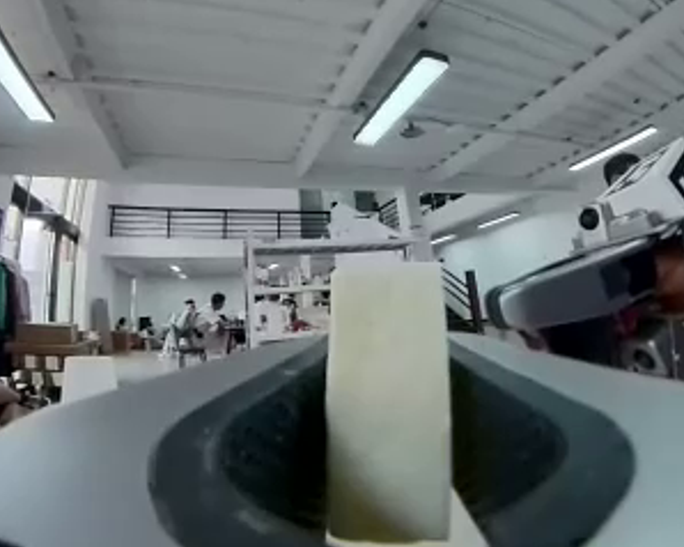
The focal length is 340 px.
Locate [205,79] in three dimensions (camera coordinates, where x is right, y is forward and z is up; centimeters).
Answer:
(-103.9, 219.6, 135.4)

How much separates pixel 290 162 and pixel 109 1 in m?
2.632

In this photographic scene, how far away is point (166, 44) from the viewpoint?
1777 millimetres

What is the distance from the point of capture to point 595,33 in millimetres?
1744

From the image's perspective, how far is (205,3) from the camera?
4.864 ft

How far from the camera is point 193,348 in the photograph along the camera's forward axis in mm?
5037

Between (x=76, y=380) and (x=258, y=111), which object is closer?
(x=76, y=380)

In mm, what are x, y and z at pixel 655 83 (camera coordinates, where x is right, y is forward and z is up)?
(3227, 2373, 1714)

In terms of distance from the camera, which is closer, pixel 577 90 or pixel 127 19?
pixel 127 19

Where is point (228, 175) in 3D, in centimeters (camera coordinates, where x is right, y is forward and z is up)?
(-128.2, 370.0, 103.4)

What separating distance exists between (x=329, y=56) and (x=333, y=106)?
0.445 m

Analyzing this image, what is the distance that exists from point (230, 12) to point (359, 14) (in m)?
0.766

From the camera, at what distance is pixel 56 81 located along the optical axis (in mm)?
1857

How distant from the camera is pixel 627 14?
151.7 cm

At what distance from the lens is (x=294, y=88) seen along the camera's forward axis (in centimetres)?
240.6

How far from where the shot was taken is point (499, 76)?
2.337 meters

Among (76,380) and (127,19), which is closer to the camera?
(76,380)

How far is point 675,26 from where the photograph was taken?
146.6 centimetres

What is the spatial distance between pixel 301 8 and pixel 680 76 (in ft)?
12.517

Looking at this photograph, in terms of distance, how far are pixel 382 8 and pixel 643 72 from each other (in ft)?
8.917

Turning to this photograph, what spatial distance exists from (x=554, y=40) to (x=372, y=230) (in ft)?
8.358

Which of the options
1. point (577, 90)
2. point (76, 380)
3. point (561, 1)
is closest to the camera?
point (76, 380)

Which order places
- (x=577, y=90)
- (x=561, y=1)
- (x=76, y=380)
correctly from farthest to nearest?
(x=577, y=90)
(x=561, y=1)
(x=76, y=380)
